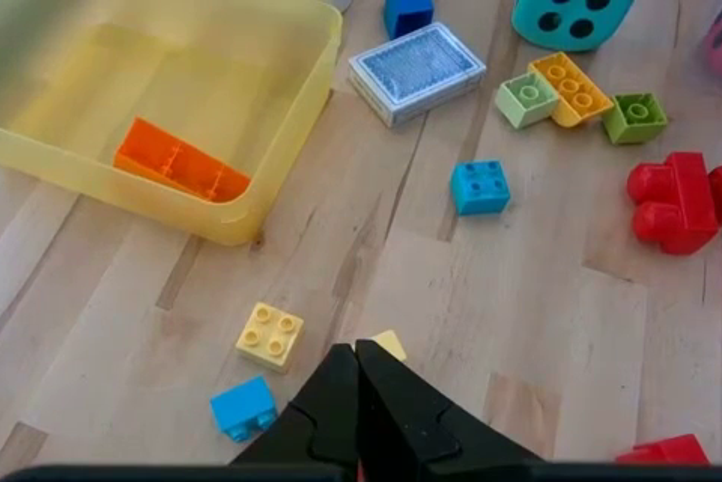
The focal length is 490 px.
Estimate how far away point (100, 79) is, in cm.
41.4
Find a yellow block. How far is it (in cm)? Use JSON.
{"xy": [273, 332], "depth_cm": 29.5}
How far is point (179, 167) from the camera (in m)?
0.315
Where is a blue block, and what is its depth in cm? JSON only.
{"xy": [242, 407], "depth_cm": 26.4}
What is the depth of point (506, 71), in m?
0.409
